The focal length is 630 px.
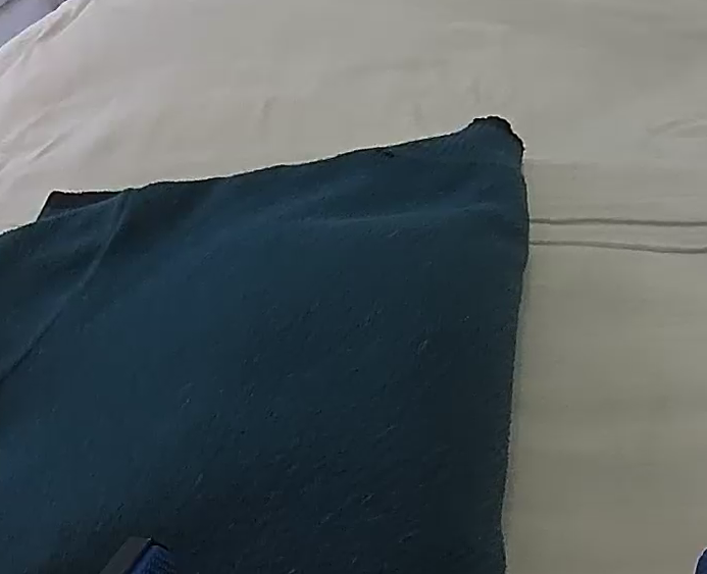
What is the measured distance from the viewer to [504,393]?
0.665 feet

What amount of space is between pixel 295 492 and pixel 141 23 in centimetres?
62.3

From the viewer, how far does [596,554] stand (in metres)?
0.171

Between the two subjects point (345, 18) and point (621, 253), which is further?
point (345, 18)

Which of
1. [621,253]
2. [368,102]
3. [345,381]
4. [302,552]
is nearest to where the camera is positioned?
[302,552]

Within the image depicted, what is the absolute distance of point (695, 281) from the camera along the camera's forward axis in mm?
246

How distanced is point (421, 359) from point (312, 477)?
54mm

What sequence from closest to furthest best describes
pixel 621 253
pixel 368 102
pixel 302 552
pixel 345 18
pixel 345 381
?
pixel 302 552 < pixel 345 381 < pixel 621 253 < pixel 368 102 < pixel 345 18

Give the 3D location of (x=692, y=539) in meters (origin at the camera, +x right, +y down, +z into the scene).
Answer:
(0.105, 0.077, 0.167)

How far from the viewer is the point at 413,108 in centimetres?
38.3

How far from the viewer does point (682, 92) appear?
368mm

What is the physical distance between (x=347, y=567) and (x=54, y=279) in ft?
0.702

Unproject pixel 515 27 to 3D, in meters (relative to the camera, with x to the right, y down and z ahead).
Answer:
(0.121, -0.211, 0.469)

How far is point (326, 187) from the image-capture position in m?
0.313

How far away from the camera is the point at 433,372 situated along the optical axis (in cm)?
20.1

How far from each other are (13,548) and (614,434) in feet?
0.686

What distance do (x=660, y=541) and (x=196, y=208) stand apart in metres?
0.256

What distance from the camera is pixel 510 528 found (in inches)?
7.20

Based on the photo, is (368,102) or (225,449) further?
(368,102)

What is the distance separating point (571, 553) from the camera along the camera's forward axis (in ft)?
0.567

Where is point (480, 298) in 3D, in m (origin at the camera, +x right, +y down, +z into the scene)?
(0.045, 0.004, 0.227)

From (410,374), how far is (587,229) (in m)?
0.130

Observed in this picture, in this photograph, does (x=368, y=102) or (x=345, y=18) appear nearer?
(x=368, y=102)
